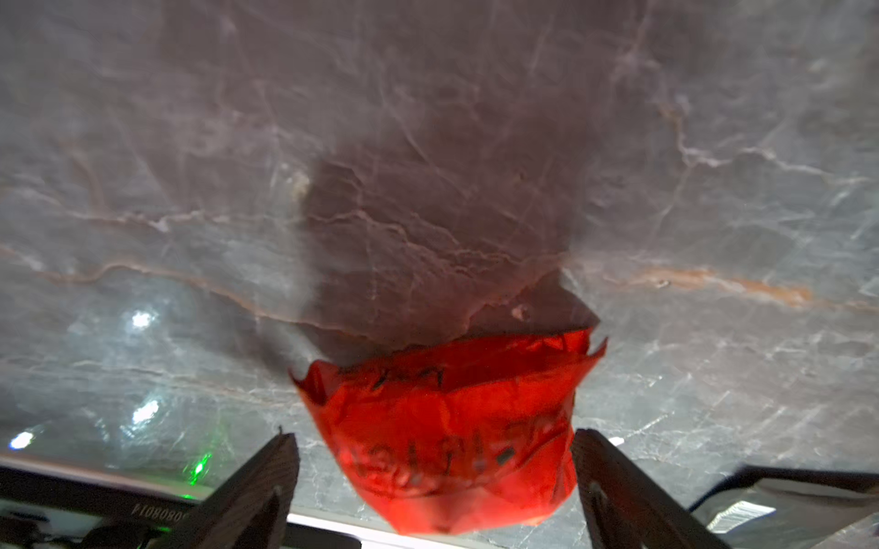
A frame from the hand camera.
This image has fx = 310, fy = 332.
measured fingertip distance to the red bag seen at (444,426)	33 mm.
